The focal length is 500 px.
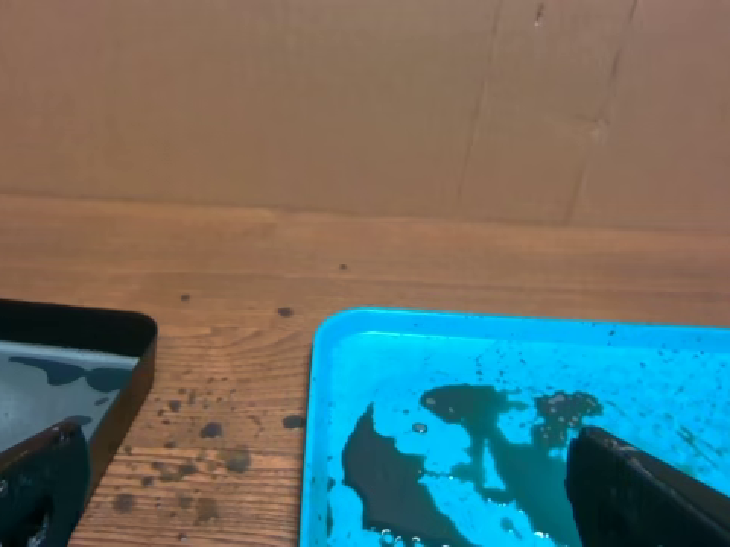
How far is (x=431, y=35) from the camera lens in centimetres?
52.7

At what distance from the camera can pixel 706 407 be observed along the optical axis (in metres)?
0.364

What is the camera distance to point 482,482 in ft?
0.945

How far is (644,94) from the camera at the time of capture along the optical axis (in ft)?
1.883

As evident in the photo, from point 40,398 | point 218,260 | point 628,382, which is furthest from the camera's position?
point 218,260

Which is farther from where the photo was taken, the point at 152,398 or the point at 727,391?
the point at 727,391

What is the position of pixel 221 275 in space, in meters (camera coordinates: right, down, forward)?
(-0.136, 0.002, 0.458)

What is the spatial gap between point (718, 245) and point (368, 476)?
56.8 cm

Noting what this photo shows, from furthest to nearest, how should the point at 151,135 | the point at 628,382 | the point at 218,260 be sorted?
the point at 151,135 → the point at 218,260 → the point at 628,382

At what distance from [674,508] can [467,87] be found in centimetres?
54.5

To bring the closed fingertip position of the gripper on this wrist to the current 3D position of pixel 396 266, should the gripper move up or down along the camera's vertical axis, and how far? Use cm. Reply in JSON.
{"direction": "up", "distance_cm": 4.1}

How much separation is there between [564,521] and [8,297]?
1.455ft

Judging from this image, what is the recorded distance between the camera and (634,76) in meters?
0.564

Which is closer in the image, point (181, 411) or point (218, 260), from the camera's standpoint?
point (181, 411)

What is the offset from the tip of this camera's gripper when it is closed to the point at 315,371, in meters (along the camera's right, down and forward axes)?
(-0.026, 0.032, 0.236)

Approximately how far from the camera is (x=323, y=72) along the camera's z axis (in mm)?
536

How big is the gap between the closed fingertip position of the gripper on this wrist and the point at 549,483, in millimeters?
245

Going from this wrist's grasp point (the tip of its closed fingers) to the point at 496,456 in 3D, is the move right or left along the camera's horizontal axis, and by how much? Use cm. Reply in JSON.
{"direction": "right", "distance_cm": 8.7}

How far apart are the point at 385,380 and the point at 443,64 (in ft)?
1.193

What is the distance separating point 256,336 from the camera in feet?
1.268

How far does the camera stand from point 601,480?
3.46 inches

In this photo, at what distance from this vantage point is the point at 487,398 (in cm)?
34.8

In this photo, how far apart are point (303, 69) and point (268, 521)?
0.449 m

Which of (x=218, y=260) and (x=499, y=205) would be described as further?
(x=499, y=205)

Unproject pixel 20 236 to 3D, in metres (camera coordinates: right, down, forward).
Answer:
(-0.360, -0.039, 0.487)

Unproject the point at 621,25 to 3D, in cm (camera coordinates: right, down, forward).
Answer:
(26.8, -26.1, 53.6)

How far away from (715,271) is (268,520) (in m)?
0.551
